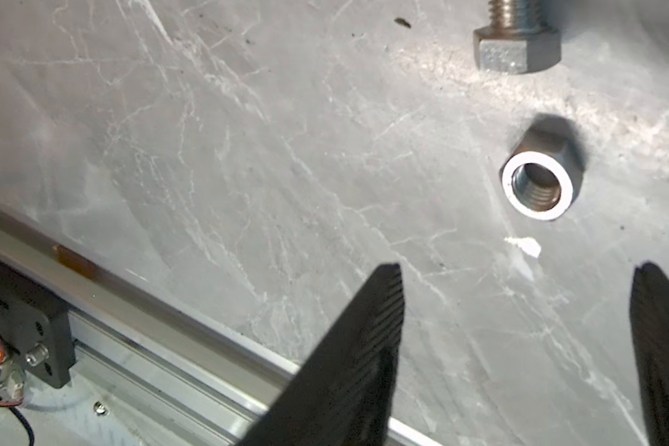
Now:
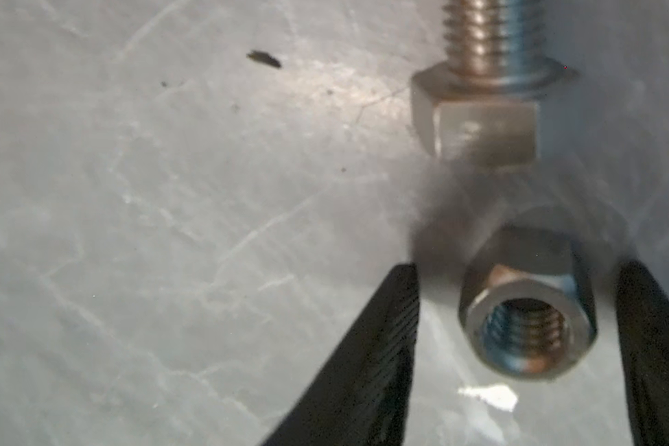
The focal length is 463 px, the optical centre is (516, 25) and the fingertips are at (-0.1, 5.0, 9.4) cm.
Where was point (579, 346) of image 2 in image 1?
[567, 198]
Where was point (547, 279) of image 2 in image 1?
[549, 153]
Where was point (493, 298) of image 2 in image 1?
[518, 161]
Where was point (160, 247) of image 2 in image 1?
[344, 129]
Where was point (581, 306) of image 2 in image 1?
[568, 172]
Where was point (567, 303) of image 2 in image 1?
[560, 170]
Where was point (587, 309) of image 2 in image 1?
[574, 177]
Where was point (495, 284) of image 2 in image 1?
[520, 155]
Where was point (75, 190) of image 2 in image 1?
[305, 92]
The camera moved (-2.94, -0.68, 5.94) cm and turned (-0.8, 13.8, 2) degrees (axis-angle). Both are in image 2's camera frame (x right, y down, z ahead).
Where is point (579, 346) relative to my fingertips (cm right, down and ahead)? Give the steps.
Same point in image 1: (567, 198)
Lens distortion: small
With the camera's turn undone = (567, 198) rotated by (0.8, -13.8, -2) degrees = (461, 191)
Shift in y = 191 − 346 = -155 px
Pixels from centre = 191 − 25 = 166 px
Depth = (focal length × move down − pixels from centre × move ahead) / shift = (463 × (-0.68) − 166 × 5.94) / (-155) = (-314.84 − 986.04) / (-155) = -1300.88 / (-155) = 8.4 cm
Right of the camera ≈ 1.1 cm
Down from the camera ≈ 5.5 cm
Offset = (right, down, depth) − fingertips = (1.1, 5.5, 8.4) − (-0.1, 5.0, 9.4) = (1.2, 0.5, -1.0) cm
Would the fingertips close on that exact spot? yes
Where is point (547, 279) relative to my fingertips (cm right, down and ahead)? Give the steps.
Same point in image 1: (549, 153)
Lens distortion: small
With the camera's turn undone = (549, 153) rotated by (0.8, -13.8, -2) degrees = (441, 148)
Shift in y = 148 − 279 = -131 px
Pixels from centre = 148 − 25 = 123 px
Depth = (focal length × move down − pixels from centre × move ahead) / shift = (463 × (-0.68) − 123 × 5.94) / (-131) = (-314.84 − 730.62) / (-131) = -1045.46 / (-131) = 8.0 cm
Right of the camera ≈ 0.5 cm
Down from the camera ≈ 4.1 cm
Offset = (right, down, depth) − fingertips = (0.5, 4.1, 8.0) − (-0.1, 5.0, 9.4) = (0.6, -0.9, -1.4) cm
Would the fingertips close on that exact spot? maybe
